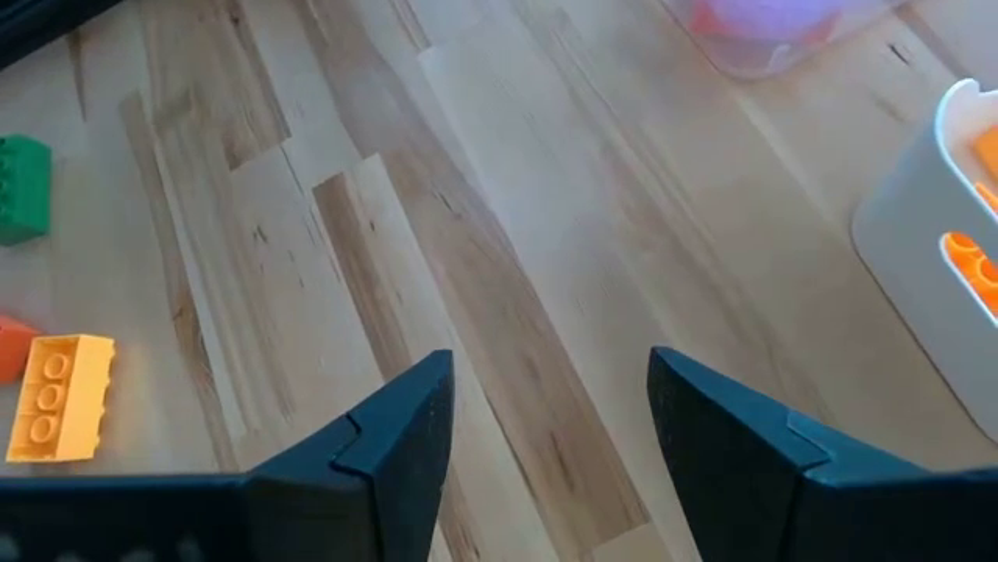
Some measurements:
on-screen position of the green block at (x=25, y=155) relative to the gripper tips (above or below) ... above
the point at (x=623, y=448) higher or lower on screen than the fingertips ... lower
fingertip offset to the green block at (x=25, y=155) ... left: 324 mm, up: 18 mm, forward: 236 mm
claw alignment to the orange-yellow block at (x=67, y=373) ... left: 248 mm, down: 85 mm
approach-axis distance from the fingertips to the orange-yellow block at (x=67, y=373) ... 138 mm
